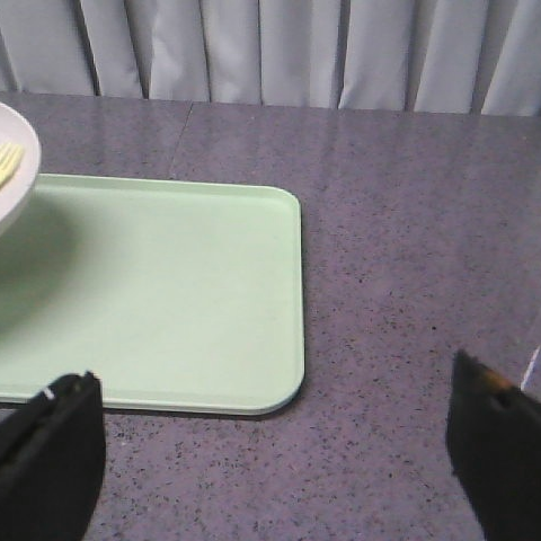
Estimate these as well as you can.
The fork at (0, 163) sits 0.381 metres from the gripper's fingertips.
From the lens, the tray at (160, 286) is about 0.432 metres away.
Relative to the end effector, the tray at (160, 286) falls on the left.
